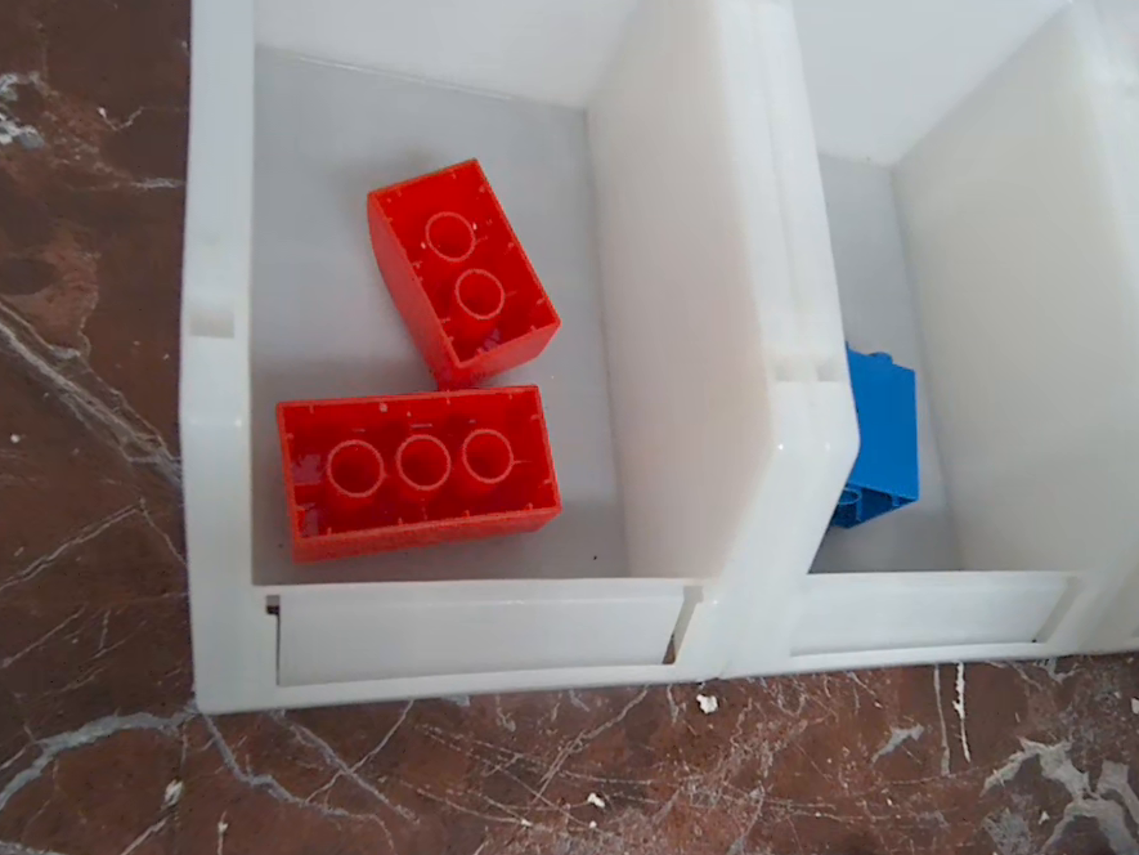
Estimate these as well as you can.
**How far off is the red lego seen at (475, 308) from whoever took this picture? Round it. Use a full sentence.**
The estimated depth of the red lego seen at (475, 308) from the camera is 23 centimeters.

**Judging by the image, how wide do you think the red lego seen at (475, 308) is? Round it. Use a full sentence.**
The physical width of the red lego seen at (475, 308) comes out to 4 centimeters.

